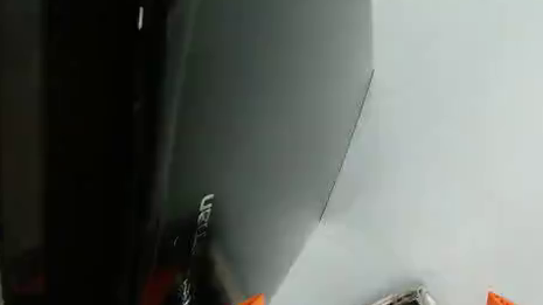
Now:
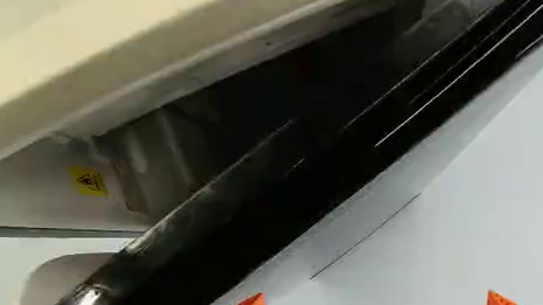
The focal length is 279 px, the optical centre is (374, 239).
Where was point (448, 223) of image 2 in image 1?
[412, 106]
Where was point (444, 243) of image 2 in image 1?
[410, 131]
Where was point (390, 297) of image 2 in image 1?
[362, 201]
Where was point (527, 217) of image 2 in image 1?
[504, 81]
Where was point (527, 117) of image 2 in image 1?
out of view
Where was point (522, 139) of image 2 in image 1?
out of view
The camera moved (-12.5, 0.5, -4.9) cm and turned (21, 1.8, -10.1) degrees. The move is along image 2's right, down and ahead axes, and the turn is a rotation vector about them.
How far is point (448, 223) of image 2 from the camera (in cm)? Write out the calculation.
Same point in image 1: (412, 106)
Lens distortion: small
Without the rotation = (412, 106) rotated by (-21, -1.8, 10.1) degrees = (412, 224)
Disparity in x = 412 - 448 = -36 px
Pixels from centre = 412 - 374 = 38 px
Depth = (focal length × move right - pixels from centre × move ahead) / disparity = (279 × (-12.5) - 38 × (-4.9)) / (-36) = (-3487.5 - (-186.2)) / (-36) = -3301.3 / (-36) = 91.7 cm
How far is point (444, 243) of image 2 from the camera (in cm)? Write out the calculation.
Same point in image 1: (410, 131)
Lens distortion: small
Without the rotation = (410, 131) rotated by (-21, -1.8, 10.1) degrees = (408, 244)
Disparity in x = 408 - 444 = -36 px
Pixels from centre = 408 - 374 = 34 px
Depth = (focal length × move right - pixels from centre × move ahead) / disparity = (279 × (-12.5) - 34 × (-4.9)) / (-36) = (-3487.5 - (-166.6)) / (-36) = -3320.9 / (-36) = 92.2 cm
